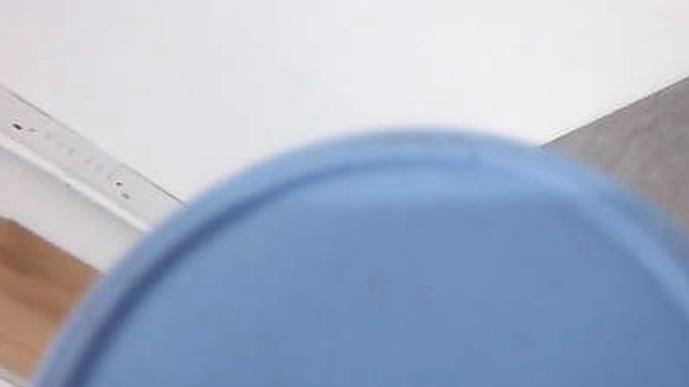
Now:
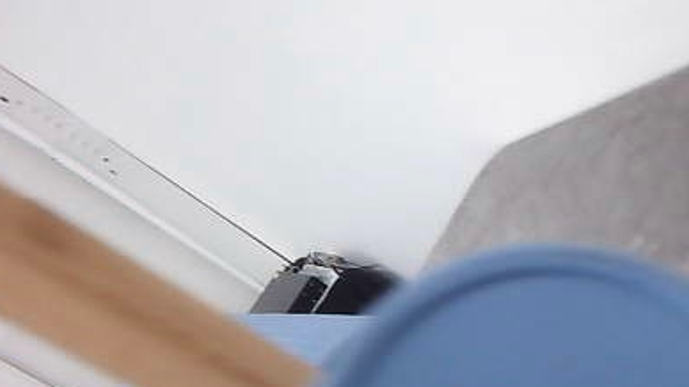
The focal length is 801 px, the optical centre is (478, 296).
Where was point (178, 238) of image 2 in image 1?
hidden
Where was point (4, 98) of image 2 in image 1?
[17, 125]
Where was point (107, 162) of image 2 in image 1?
[120, 186]
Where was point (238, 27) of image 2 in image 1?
[247, 46]
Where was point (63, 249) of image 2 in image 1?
[38, 271]
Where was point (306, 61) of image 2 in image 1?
[315, 77]
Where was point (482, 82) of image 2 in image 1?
[492, 93]
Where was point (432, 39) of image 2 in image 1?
[441, 51]
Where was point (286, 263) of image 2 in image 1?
hidden
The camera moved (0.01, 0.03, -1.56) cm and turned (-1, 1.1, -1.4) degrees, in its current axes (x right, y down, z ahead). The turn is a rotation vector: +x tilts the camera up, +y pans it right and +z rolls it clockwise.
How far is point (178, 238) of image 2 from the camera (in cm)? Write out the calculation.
In image 1: hidden, so can't triangulate
Depth ~ 201.5 cm
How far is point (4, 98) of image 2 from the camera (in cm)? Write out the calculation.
In image 1: (17, 125)
Lens distortion: small
Without the rotation = (17, 125) rotated by (1, -1.1, 1.4) degrees = (-1, 97)
Disparity in x = -1 - 4 = -5 px, too small to triangulate
Depth ~ 180.6 cm
